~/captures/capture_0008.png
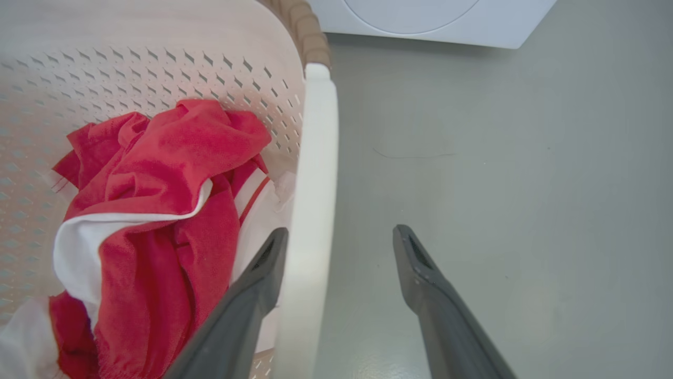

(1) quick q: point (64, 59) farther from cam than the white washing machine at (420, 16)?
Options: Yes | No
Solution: No
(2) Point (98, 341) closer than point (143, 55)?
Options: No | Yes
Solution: Yes
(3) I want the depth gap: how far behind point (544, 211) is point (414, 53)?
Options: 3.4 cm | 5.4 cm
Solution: 3.4 cm
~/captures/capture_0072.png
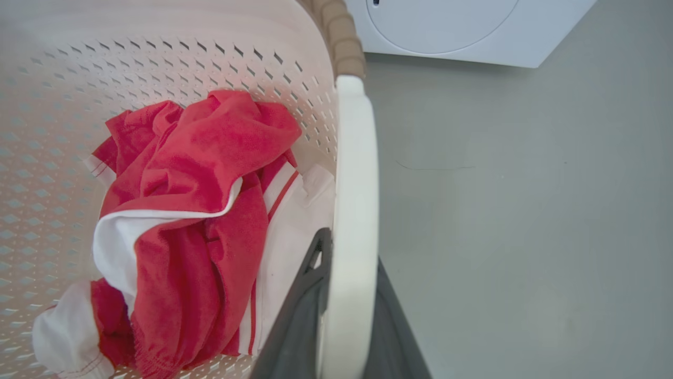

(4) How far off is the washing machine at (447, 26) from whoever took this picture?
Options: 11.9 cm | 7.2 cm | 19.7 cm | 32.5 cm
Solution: 19.7 cm
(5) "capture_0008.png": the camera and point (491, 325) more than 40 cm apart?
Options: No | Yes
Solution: No
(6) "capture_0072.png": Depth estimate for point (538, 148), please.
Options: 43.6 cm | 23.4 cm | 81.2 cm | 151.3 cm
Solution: 23.4 cm
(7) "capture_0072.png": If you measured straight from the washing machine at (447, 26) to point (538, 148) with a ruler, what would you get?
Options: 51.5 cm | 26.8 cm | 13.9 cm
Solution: 13.9 cm
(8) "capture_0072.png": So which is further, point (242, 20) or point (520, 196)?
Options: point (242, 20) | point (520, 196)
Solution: point (520, 196)
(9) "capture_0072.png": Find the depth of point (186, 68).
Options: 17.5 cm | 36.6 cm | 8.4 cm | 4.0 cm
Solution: 17.5 cm
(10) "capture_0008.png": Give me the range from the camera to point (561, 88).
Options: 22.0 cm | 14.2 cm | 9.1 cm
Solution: 22.0 cm
